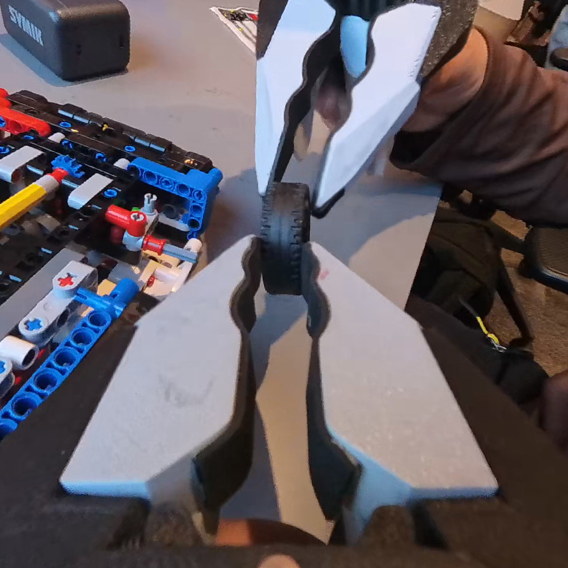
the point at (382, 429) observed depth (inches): 2.8
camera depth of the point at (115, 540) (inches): 2.3
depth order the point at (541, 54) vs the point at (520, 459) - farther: point at (541, 54)
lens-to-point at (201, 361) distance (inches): 3.4
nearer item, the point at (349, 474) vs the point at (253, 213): point at (349, 474)
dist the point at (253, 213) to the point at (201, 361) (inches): 7.9
